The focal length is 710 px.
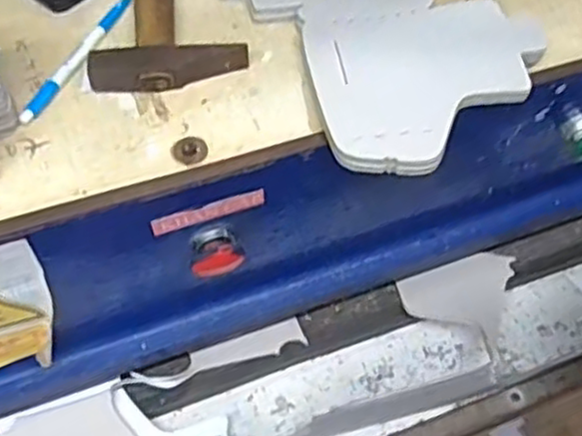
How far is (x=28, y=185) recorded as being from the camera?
480 millimetres

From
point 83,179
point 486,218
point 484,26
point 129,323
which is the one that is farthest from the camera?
point 486,218

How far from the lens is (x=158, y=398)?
0.659 m

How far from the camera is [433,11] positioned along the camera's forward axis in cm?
54.4

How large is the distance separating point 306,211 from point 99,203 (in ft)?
0.547

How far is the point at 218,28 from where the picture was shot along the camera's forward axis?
1.815ft

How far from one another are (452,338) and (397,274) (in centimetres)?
9.1

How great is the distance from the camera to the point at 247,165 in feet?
1.594

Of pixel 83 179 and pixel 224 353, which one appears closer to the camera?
pixel 83 179

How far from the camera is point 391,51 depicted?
0.521 m

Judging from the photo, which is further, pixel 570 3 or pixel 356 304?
pixel 356 304

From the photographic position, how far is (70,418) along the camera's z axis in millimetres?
640

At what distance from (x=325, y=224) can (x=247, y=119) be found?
12.1 centimetres

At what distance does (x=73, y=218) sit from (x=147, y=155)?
0.066m

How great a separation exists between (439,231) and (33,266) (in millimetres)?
358

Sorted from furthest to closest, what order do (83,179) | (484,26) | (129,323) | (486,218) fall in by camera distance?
1. (486,218)
2. (129,323)
3. (484,26)
4. (83,179)

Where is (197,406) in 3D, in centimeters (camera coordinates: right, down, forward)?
(-8.5, 17.1, 68.2)

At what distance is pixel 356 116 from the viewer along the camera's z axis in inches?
19.03

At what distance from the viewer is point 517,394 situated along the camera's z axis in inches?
25.81

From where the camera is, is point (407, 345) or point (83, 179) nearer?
point (83, 179)

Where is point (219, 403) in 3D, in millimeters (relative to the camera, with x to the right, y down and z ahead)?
(-65, 169, 683)

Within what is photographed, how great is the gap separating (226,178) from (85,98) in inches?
4.82

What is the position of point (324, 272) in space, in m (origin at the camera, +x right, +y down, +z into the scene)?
(0.031, 0.048, 0.651)
